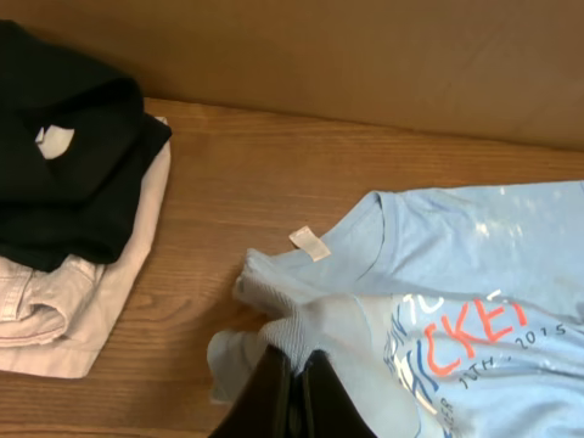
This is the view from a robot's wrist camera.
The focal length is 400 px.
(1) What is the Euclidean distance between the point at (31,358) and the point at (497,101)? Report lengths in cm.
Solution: It comes to 55.7 cm.
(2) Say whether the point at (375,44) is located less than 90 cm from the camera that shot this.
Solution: yes
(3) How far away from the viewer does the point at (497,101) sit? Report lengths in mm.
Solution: About 480 mm from the camera.
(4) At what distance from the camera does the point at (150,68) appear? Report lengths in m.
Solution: Depth: 0.464 m.
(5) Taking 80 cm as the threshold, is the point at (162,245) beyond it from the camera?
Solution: no
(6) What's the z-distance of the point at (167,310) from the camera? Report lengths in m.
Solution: It's roughly 0.410 m from the lens.
